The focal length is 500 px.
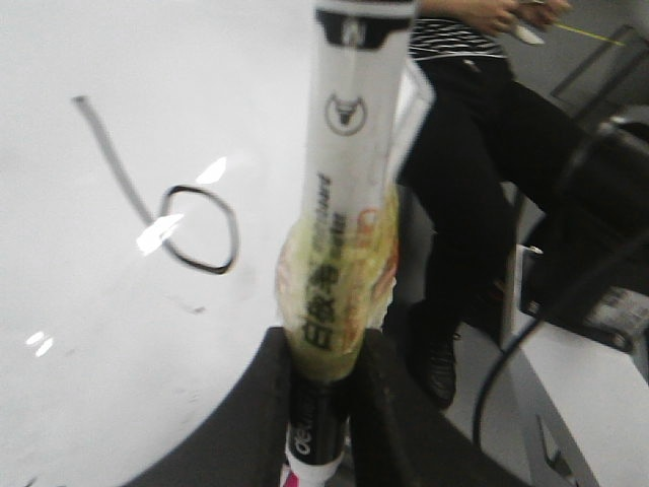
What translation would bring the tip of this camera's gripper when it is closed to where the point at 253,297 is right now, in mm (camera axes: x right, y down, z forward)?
(-34, 3, 122)

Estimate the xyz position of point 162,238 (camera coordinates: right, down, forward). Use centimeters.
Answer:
(-6.8, 0.7, 20.9)

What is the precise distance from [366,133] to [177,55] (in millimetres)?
197

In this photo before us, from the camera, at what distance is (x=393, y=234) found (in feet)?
0.35

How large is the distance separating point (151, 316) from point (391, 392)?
0.14 meters

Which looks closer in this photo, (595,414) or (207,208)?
(207,208)

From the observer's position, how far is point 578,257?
1.274 ft

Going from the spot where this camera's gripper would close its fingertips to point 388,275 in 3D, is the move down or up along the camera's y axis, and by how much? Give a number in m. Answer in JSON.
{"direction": "up", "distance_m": 0.022}

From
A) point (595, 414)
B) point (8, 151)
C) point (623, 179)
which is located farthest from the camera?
point (595, 414)

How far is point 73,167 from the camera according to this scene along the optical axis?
18.9 cm

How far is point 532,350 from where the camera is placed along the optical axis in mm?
406

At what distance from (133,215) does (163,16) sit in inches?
4.23

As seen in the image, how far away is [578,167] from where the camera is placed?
37.6 centimetres

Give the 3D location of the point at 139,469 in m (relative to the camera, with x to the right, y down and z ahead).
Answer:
(-0.065, 0.086, 0.177)

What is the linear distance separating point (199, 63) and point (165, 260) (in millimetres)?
107

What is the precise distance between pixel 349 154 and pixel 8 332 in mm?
136

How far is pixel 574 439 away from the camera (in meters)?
0.38

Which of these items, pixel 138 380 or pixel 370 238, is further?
pixel 138 380

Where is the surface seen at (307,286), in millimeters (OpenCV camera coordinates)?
(-3, 12, 94)

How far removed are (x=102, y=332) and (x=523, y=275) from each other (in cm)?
37.4

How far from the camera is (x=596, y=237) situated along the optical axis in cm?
37.7

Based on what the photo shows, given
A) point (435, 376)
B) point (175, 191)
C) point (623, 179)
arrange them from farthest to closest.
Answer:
1. point (435, 376)
2. point (623, 179)
3. point (175, 191)

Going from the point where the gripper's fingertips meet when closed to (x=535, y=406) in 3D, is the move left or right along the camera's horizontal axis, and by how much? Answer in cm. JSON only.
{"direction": "right", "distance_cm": 17.1}

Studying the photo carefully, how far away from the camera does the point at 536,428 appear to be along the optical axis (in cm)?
41.7

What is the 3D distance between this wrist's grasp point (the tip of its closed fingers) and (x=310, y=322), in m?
0.02

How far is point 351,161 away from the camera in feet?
0.26

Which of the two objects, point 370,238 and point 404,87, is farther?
point 404,87
